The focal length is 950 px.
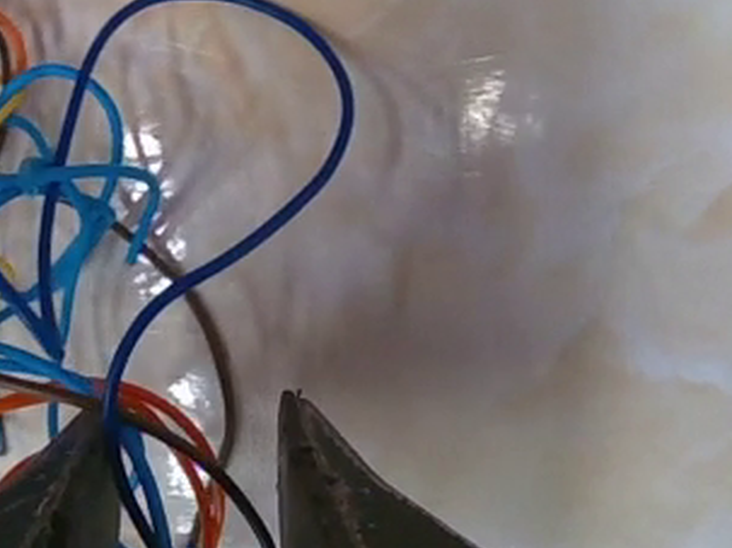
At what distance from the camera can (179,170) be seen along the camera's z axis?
156 millimetres

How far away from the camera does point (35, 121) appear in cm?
16.2

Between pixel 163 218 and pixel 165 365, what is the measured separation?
0.03 meters

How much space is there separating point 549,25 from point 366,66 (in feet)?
0.09

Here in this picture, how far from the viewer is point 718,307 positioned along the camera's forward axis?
13.5cm

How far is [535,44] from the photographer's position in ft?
0.45

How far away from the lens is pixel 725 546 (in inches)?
5.53

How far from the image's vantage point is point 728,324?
135 millimetres

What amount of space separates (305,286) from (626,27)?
6.0 centimetres

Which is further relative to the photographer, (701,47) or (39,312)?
(39,312)

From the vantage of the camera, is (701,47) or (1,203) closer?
(701,47)

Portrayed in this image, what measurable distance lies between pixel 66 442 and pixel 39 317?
0.06m

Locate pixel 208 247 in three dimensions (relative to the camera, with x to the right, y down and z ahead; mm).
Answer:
(-26, -4, 157)

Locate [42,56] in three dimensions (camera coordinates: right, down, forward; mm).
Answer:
(-56, -38, 160)

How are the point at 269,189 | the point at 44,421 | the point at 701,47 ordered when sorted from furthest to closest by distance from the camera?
1. the point at 44,421
2. the point at 269,189
3. the point at 701,47

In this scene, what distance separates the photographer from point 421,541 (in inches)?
3.62

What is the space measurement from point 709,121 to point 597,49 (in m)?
0.02

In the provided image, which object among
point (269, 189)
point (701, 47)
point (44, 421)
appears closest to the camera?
point (701, 47)

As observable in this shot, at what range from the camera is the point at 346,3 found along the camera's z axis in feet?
0.47

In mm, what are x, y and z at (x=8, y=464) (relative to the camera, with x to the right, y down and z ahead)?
(-71, 38, 180)

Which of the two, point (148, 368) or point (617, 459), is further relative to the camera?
point (148, 368)

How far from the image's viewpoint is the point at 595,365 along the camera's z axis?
141mm

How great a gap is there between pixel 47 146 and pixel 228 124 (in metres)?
0.04
